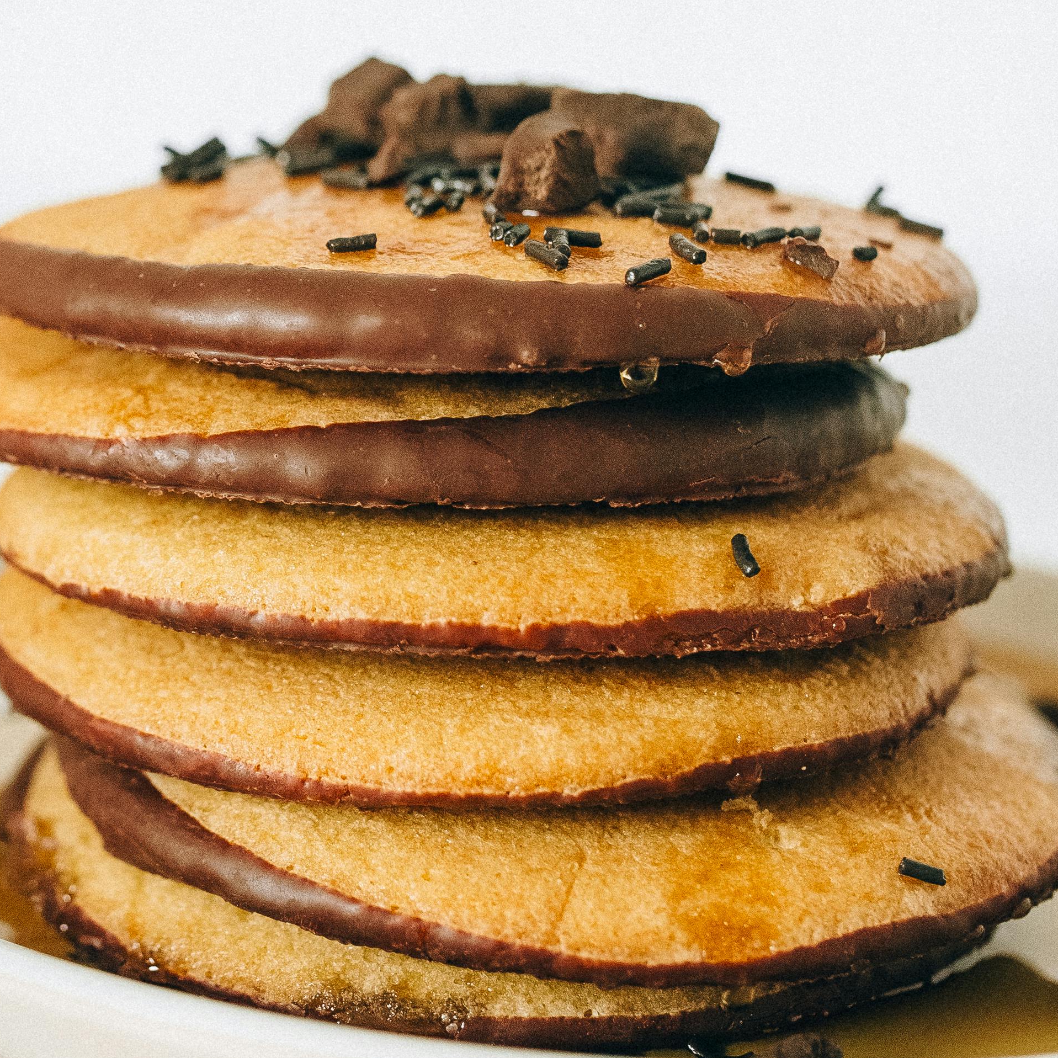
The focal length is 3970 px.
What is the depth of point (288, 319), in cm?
35.6
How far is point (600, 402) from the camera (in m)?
0.360
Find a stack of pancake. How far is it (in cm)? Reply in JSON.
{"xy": [500, 580], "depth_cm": 35.4}
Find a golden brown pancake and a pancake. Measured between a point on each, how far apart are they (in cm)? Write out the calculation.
Golden brown pancake: at (377, 973), depth ≈ 35.8 cm
Pancake: at (525, 563), depth ≈ 35.6 cm
Difference in the image plane ≈ 3.9 cm
Depth difference = 35.8 - 35.6 = 0.2 cm
Total distance = sqrt(difference in the image plane^2 + depth difference^2) = sqrt(3.9^2 + 0.2^2) = 3.9 cm
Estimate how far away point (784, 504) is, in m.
0.375
